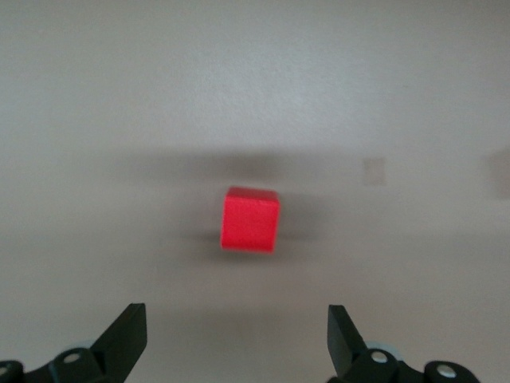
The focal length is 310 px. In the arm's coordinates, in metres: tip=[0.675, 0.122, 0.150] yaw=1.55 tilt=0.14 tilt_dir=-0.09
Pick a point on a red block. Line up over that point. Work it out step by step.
Red block: pixel (250, 209)
Going straight down, the gripper lands at: (247, 234)
Error right in the image ≈ 0.004 m
Error up in the image ≈ 0.024 m
Image right, in the arm's axes = (cos(yaw), sin(yaw)) = (cos(1.55), sin(1.55)) = (0.021, 1.000)
Image up, in the arm's axes = (-sin(yaw), cos(yaw)) = (-1.000, 0.021)
Move = error right × image right + error up × image up = 0.004 × (0.021, 1.000) + 0.024 × (-1.000, 0.021) = (-0.024, 0.005) m
Target = tip + move = (0.675, 0.122) + (-0.024, 0.005) = (0.651, 0.127) m
Distance to move = √((-0.024)² + 0.005²) = 0.025 m
Lined up to begin with (within 0.02 m)? 0.025 ≥ 0.02, so no
